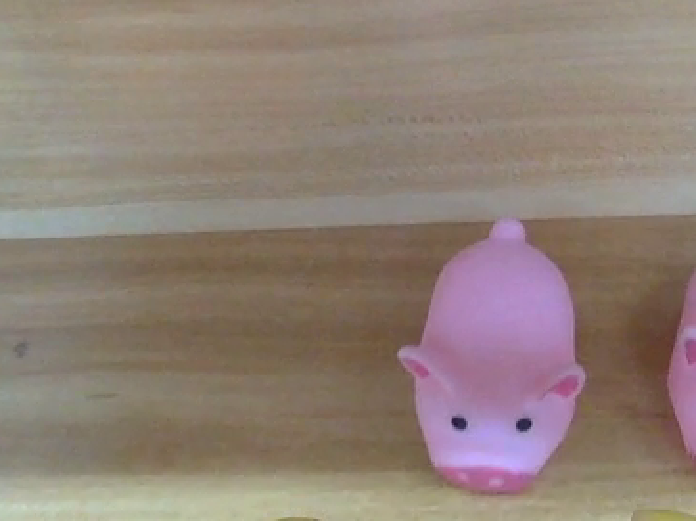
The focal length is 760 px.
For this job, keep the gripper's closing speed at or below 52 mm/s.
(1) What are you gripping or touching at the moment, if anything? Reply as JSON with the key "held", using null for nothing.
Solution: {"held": null}
(2) I'd like the real length of the thing at (497, 364), please. Give it in centimetres.
Solution: Best guess, 4.5 centimetres.
(3) please estimate depth for the thing at (497, 364)
Give it in centimetres.
Solution: Roughly 13.4 centimetres.
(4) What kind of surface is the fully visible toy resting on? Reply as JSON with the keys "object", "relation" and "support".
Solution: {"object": "pink toy pig", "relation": "on", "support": "wooden surface"}
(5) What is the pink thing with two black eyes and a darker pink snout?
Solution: a toy pig
(6) Please work out how wide the thing at (497, 364) is. Give it in centimetres.
Solution: Roughly 3.1 centimetres.
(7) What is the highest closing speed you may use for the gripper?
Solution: The gripper may close at up to 52 mm/s.
